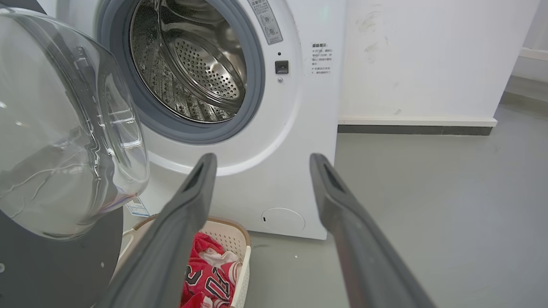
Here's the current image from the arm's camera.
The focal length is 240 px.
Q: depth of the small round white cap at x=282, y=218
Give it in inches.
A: Approximately 24.1 inches.
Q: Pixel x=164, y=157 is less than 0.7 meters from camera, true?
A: Yes.
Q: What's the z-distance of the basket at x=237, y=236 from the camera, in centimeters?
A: Approximately 55.8 centimeters.
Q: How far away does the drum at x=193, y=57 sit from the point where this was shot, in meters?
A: Approximately 0.796 meters.
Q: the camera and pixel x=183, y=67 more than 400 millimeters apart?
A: Yes.
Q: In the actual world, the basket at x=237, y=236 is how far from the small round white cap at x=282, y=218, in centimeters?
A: Approximately 12.4 centimeters.
